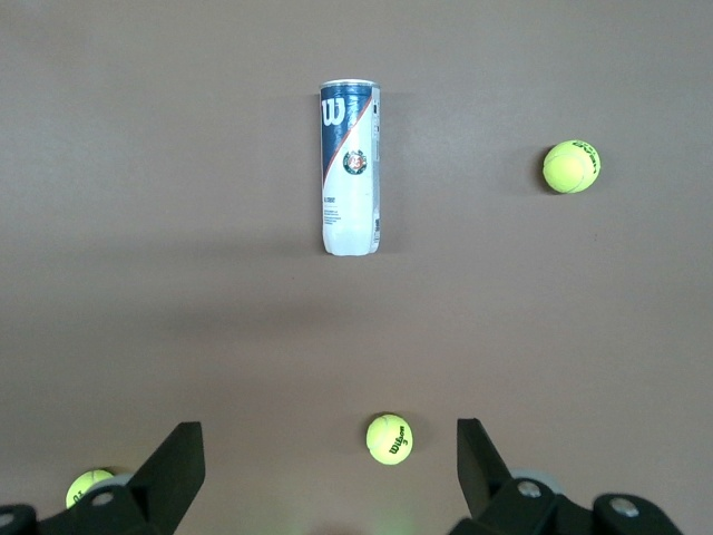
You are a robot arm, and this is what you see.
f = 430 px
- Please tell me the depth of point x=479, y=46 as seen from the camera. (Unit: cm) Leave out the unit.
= 55.6
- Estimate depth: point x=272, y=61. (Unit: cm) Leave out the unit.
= 56.2
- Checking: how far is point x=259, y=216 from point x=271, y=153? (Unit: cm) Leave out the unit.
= 8.8
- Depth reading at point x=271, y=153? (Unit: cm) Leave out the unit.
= 58.6
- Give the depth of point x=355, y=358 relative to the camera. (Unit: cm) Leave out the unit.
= 64.3
